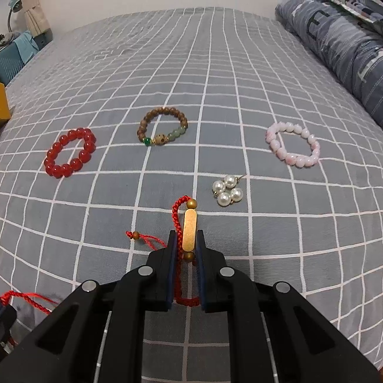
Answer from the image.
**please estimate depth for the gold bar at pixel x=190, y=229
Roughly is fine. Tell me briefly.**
12 cm or so.

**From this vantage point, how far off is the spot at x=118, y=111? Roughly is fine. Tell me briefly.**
The spot at x=118, y=111 sits about 22 cm away.

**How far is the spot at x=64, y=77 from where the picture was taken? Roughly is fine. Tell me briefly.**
Maybe 33 cm.

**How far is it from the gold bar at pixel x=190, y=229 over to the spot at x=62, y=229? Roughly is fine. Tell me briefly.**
approx 13 cm

